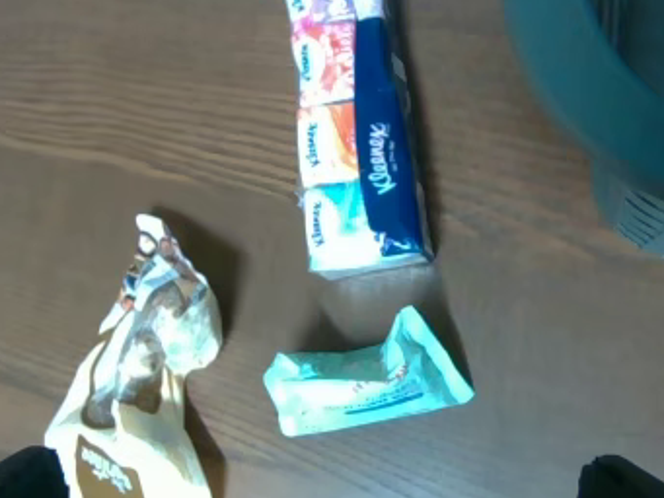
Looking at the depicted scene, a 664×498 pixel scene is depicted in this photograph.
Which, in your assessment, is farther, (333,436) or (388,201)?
(333,436)

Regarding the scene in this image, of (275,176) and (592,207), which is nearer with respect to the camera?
(592,207)

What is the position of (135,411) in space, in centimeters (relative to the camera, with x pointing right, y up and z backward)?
(-13.3, -11.0, -42.2)

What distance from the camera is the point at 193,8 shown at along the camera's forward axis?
526 mm

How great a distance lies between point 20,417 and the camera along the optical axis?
50.1 cm

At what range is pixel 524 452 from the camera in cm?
39.3

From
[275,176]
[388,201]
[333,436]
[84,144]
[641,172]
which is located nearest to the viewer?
[641,172]

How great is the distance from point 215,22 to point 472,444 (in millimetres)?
379

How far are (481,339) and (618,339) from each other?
82 millimetres

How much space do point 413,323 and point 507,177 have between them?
0.419 ft

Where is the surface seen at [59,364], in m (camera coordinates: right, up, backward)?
(-0.218, -0.093, -0.500)

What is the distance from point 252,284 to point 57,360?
0.177 m

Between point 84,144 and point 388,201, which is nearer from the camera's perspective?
point 388,201

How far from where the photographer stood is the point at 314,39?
41.8 cm

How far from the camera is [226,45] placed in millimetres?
510

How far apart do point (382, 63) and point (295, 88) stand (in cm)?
10.3

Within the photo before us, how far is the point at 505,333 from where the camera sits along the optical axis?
410 millimetres

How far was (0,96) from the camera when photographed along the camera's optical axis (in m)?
0.568

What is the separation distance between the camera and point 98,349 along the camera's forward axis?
19.02 inches

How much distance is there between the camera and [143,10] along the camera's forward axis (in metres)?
0.541

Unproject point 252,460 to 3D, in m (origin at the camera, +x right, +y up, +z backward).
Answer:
(-0.056, -0.148, -0.440)

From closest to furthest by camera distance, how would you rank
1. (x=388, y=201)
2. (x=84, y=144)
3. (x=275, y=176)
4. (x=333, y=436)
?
(x=388, y=201), (x=333, y=436), (x=275, y=176), (x=84, y=144)

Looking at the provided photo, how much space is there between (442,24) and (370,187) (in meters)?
0.155
